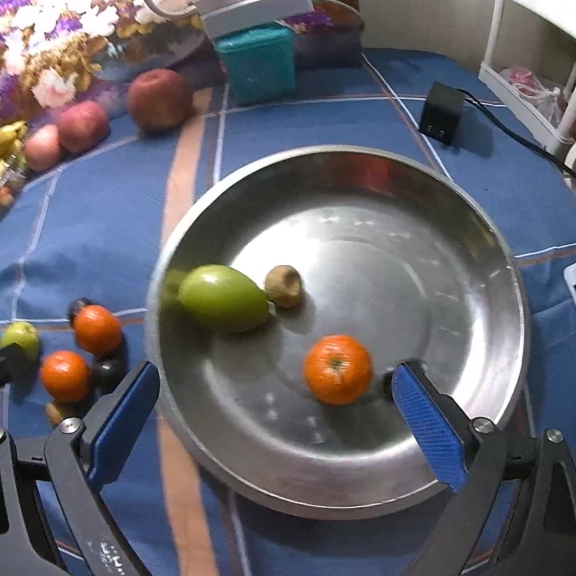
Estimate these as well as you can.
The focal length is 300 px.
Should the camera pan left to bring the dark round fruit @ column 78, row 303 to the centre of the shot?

yes

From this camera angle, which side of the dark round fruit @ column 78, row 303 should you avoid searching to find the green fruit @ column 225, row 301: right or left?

left

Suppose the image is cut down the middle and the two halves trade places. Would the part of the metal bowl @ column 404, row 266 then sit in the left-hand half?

yes

